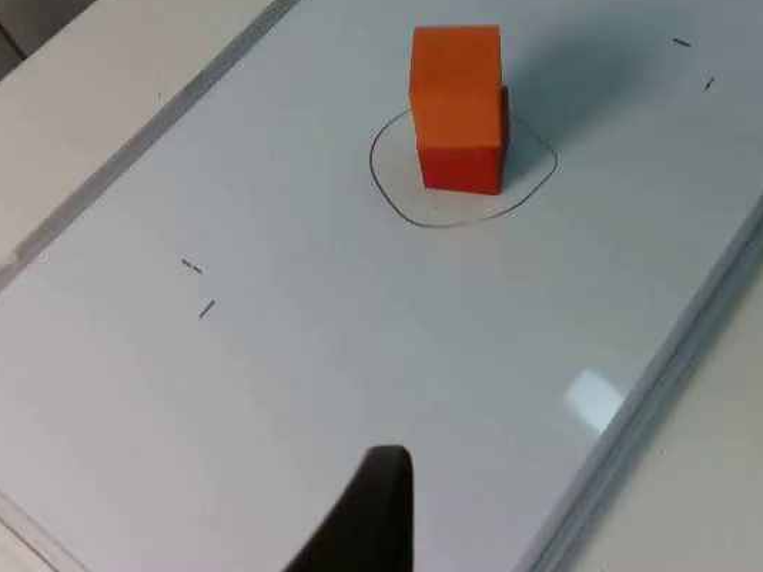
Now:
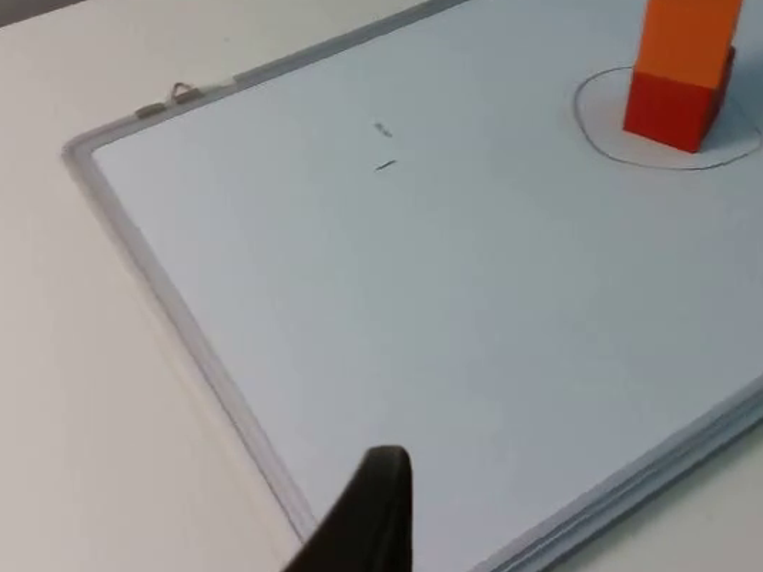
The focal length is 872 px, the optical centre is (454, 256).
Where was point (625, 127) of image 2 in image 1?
[427, 185]
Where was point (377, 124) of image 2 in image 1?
[184, 261]
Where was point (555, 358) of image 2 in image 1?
[432, 472]
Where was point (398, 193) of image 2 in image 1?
[230, 336]
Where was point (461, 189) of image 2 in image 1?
[290, 309]
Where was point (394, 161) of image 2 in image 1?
[214, 301]
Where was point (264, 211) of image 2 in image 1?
[102, 404]
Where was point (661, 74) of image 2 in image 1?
[443, 145]
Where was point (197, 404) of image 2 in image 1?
out of view
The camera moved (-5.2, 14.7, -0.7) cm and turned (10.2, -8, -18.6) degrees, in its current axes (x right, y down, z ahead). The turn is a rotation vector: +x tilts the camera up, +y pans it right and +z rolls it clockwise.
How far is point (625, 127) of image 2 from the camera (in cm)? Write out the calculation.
In image 1: (427, 185)
Lens distortion: small
Without the rotation = (427, 185) rotated by (-10.2, 8, 18.6) degrees = (546, 353)
Parallax in y = 353 − 127 = 226 px
Pixels from centre = 353 − 256 = 97 px
Depth = (focal length × move down − pixels from centre × move ahead) ÷ parallax = (872 × 14.7 − 97 × (-0.7)) ÷ 226 = (12818.4 − (-67.9)) ÷ 226 = 12886.3 ÷ 226 = 57.0 cm
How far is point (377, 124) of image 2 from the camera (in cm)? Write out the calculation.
In image 1: (184, 261)
Lens distortion: small
Without the rotation = (184, 261) rotated by (-10.2, 8, 18.6) degrees = (297, 347)
Parallax in y = 347 − 124 = 223 px
Pixels from centre = 347 − 256 = 91 px
Depth = (focal length × move down − pixels from centre × move ahead) ÷ parallax = (872 × 14.7 − 91 × (-0.7)) ÷ 223 = (12818.4 − (-63.7)) ÷ 223 = 12882.1 ÷ 223 = 57.8 cm
